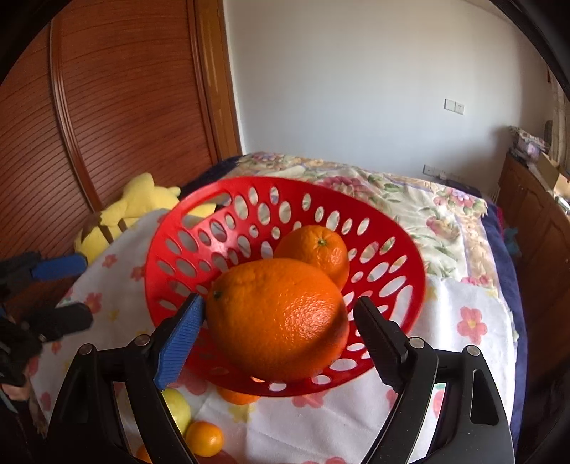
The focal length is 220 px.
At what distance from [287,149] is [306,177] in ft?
3.73

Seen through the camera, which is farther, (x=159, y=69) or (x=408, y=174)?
(x=408, y=174)

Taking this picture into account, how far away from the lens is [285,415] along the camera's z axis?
0.15 meters

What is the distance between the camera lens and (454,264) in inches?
22.03

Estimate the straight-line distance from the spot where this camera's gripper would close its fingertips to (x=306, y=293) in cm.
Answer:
2.6

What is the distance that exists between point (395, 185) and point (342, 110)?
1.01 meters

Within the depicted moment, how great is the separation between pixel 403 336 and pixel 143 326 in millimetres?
275

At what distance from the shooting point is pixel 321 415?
144 mm

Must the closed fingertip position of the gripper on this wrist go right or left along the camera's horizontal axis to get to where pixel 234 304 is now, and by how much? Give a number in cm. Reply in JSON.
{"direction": "left", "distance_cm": 2.3}

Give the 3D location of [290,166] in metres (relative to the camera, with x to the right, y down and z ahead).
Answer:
(0.057, -0.365, 1.114)

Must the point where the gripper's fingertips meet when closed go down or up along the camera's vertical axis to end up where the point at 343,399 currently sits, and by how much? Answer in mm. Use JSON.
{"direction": "down", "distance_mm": 112}

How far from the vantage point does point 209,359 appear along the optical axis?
0.13 meters

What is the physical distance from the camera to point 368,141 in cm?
161.6

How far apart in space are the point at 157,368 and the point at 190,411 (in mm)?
157

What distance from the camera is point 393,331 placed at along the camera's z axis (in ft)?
0.25

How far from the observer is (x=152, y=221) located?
0.39 m

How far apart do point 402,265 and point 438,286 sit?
123mm

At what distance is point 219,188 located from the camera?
0.827 ft

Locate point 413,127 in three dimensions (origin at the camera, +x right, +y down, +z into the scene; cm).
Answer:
(106.0, -85.8, 134.6)

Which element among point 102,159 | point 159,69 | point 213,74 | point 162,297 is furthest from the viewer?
point 213,74

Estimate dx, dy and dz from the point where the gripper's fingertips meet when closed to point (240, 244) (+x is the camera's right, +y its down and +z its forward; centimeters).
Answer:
(-5.0, -2.6, 14.4)

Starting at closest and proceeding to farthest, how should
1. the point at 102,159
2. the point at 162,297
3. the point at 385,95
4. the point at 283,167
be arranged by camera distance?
the point at 162,297 < the point at 102,159 < the point at 283,167 < the point at 385,95

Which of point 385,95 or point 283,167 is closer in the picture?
point 283,167

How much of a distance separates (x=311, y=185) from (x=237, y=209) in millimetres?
97

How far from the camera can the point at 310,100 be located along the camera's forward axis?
1606mm

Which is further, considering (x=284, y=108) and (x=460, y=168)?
(x=284, y=108)

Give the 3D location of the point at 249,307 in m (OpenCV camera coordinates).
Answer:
(-0.014, 0.034, 0.101)
